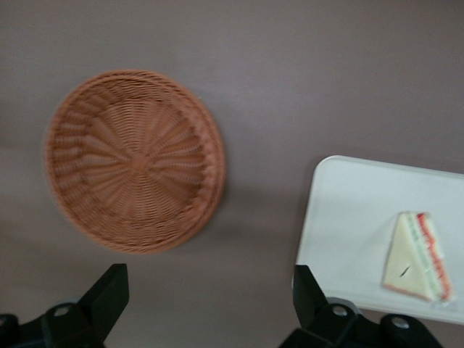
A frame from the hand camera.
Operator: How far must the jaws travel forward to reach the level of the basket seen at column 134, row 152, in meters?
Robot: 0.330 m or so.
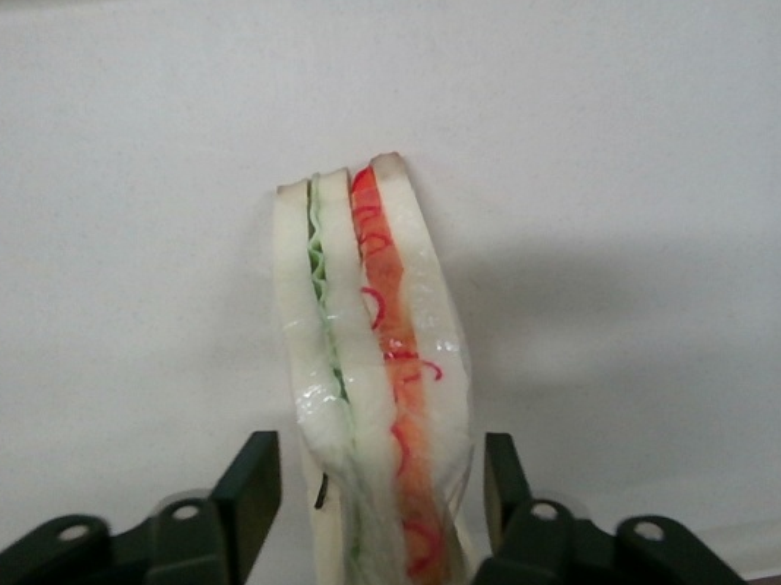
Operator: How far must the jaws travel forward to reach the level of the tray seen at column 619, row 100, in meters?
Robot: 0.065 m or so.
